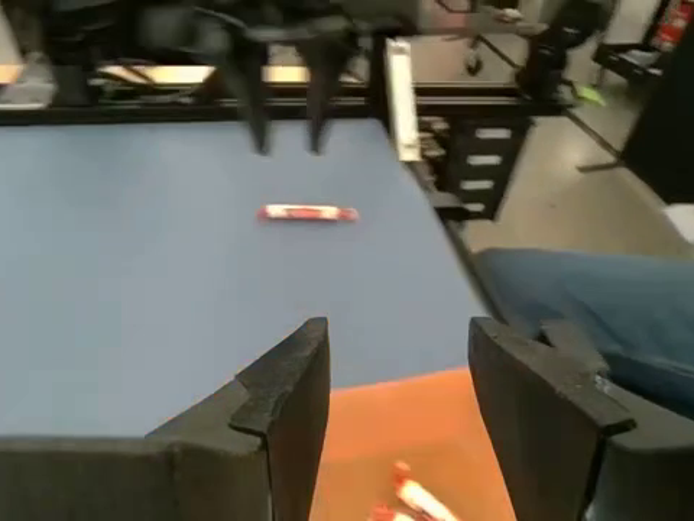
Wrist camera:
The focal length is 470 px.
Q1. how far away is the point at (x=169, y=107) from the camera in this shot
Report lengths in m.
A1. 0.560 meters.

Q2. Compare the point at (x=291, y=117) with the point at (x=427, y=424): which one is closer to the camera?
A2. The point at (x=427, y=424).

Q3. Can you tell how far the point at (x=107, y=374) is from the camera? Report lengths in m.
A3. 0.309 meters.

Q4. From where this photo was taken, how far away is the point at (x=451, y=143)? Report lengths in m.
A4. 0.665 meters.

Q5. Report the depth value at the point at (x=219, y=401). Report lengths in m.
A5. 0.067 meters.

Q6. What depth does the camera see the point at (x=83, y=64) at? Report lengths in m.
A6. 0.520 meters.

